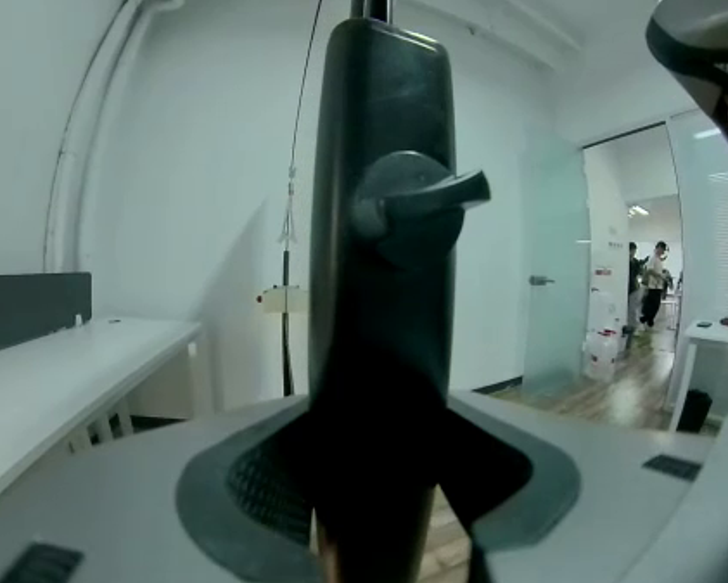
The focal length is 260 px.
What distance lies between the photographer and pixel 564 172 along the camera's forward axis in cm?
188.0

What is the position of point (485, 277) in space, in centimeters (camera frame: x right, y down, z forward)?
(93.4, -9.4, 189.9)

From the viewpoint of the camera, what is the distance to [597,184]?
6.110 ft

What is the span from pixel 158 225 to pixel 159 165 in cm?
36.1

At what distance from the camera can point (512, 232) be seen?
6.348ft

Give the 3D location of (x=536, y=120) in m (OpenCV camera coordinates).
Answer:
(1.706, -1.650, 1.935)

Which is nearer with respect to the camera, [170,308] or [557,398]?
[170,308]

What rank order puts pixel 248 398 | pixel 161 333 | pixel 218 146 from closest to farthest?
1. pixel 161 333
2. pixel 218 146
3. pixel 248 398

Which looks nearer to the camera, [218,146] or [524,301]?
[218,146]

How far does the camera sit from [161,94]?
43.70 inches

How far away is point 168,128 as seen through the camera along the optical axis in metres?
1.174

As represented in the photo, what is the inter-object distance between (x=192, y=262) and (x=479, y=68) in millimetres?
2744

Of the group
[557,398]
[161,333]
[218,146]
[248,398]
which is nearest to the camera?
[161,333]

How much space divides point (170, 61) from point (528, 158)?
283.0cm

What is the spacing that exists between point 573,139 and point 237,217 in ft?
10.036

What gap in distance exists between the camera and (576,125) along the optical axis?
5.971ft

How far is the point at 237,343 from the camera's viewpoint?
4.811 ft

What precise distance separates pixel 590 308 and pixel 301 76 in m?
3.365

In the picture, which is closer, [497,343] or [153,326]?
[153,326]

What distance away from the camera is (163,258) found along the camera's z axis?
1.283 meters

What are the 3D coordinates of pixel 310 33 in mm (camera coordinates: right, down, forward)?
(-399, -1787, 1303)

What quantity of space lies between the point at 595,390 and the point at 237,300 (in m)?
3.032

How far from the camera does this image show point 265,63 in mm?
1265
